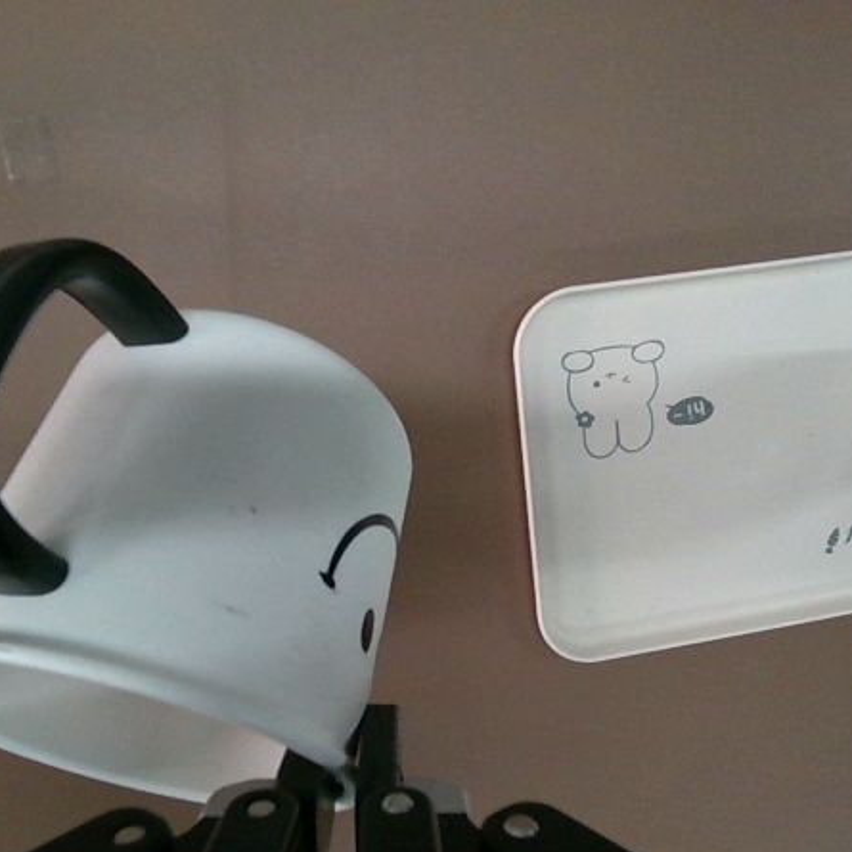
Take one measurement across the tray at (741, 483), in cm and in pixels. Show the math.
Real span ≈ 22.0 cm
Edges: (748, 266), (795, 623)
Span in pixels = √((795 − 748)² + (623 − 266)²) = 360 px
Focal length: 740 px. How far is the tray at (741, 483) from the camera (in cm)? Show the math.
Distance = focal length × real span ÷ span in pixels = 740 × 22.0 ÷ 360 = 45.2 cm
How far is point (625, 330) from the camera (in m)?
0.406
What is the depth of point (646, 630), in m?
0.446
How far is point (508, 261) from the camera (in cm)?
39.2
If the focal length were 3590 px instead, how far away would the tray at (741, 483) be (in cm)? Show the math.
Distance = focal length × real span ÷ span in pixels = 3590 × 22.0 ÷ 360 = 219.4 cm
